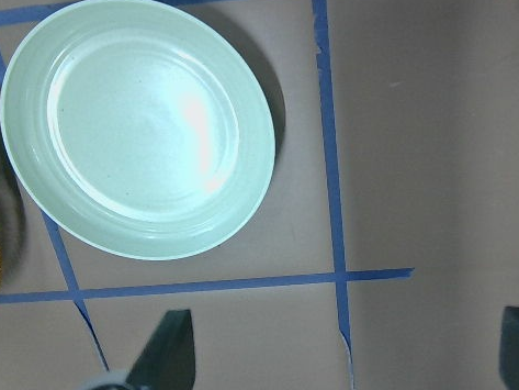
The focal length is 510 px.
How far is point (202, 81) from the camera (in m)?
0.36
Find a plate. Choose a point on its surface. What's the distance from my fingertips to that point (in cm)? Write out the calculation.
Where the fingertips would meet: pixel (346, 319), depth ≈ 15.9 cm
Plate: pixel (138, 130), depth ≈ 38.3 cm
Forward = object depth - fingertip depth = 38.3 - 15.9 = 22.4 cm
Right of the fingertips ≈ -13.9 cm
Down from the fingertips ≈ -8.7 cm
Total distance = √(forward² + right² + down²) = √(22.4² + (-13.9)² + (-8.7)²) = 27.8 cm
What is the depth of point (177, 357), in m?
0.13
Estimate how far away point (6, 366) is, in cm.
49.8
